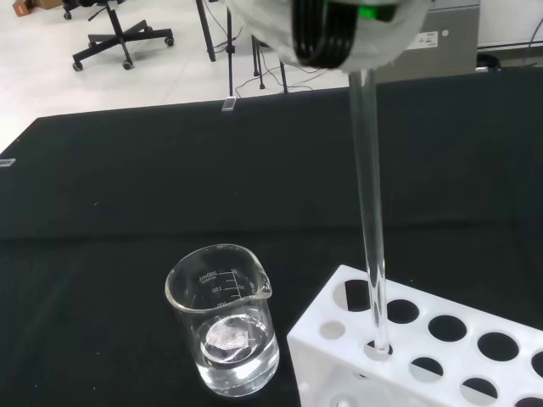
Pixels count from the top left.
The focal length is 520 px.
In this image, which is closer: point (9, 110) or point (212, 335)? Point (212, 335).
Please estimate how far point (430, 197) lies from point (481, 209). Straight line: 0.053 metres.
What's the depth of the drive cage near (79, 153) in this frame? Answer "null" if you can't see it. null
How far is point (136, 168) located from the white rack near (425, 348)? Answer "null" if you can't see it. 0.503 metres
